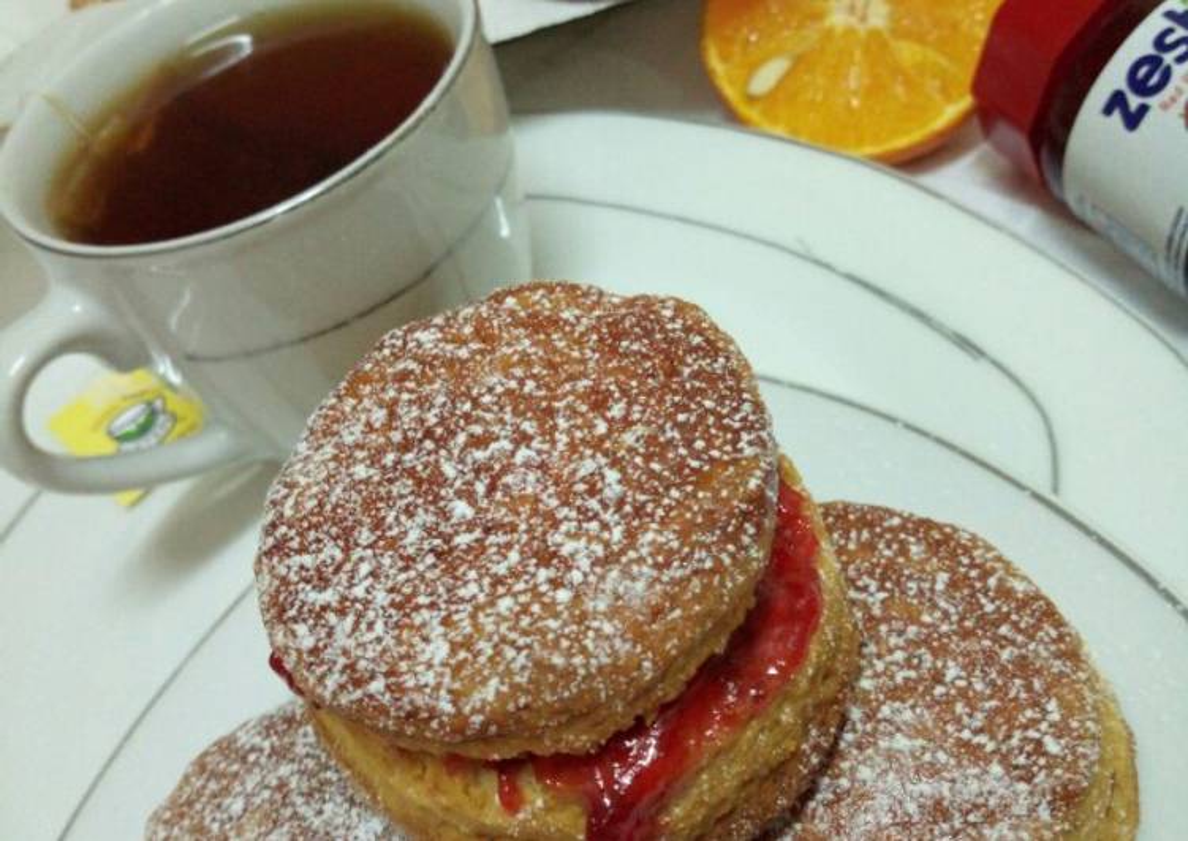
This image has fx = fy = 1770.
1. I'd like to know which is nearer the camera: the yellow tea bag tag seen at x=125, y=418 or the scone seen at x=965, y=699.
scone
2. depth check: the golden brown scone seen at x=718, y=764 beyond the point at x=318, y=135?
No
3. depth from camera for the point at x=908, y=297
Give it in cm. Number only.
28.1
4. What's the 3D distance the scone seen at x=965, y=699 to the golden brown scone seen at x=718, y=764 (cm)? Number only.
3.4
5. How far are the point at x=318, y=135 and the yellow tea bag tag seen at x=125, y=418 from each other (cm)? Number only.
7.4
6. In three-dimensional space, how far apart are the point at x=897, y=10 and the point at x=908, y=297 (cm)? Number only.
6.6
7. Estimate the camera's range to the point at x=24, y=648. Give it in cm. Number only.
28.3
